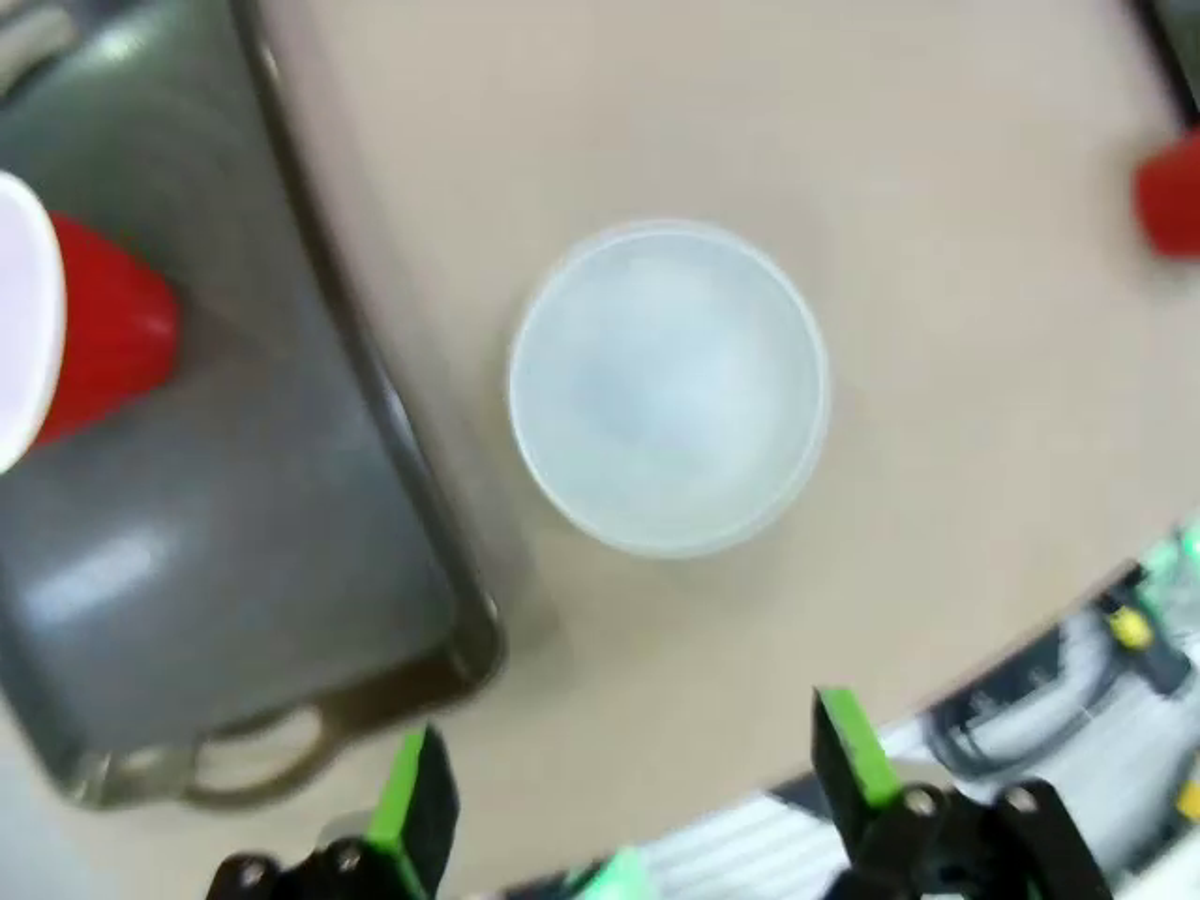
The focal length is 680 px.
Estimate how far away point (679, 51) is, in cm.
24.5
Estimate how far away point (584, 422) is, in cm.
25.6
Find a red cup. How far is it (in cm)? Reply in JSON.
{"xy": [113, 334], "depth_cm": 18.6}
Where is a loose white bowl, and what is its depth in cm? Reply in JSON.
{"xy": [666, 385], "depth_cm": 25.6}
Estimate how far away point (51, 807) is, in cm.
26.9
